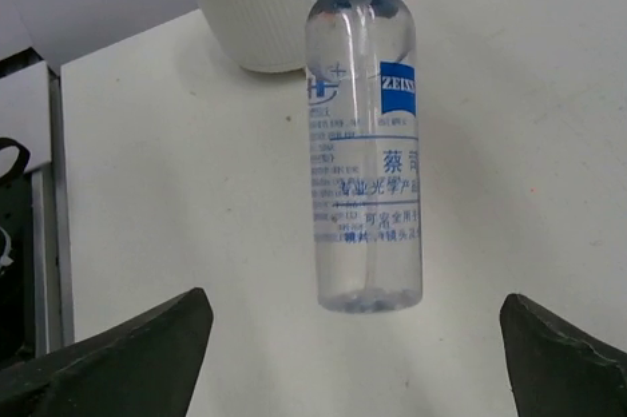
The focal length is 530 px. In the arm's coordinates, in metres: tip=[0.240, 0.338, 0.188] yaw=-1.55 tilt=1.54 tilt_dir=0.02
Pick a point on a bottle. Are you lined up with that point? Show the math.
Bottle: pixel (362, 92)
Going straight down, the gripper lands at: (353, 306)
Gap right in the image ≈ 0.010 m
Gap up in the image ≈ 0.042 m
Image right, in the arm's axes = (cos(yaw), sin(yaw)) = (cos(-1.55), sin(-1.55)) = (0.021, -1.000)
Image up, in the arm's axes = (-sin(yaw), cos(yaw)) = (1.000, 0.021)
Move = gap right × image right + gap up × image up = 0.010 × (0.021, -1.000) + 0.042 × (1.000, 0.021) = (0.042, -0.009) m
New position = tip + move = (0.240, 0.338) + (0.042, -0.009) = (0.282, 0.329) m
Distance to move = √(0.042² + (-0.009)²) = 0.043 m
Lined up (within 0.02 m)? 0.043 ≥ 0.02, so no
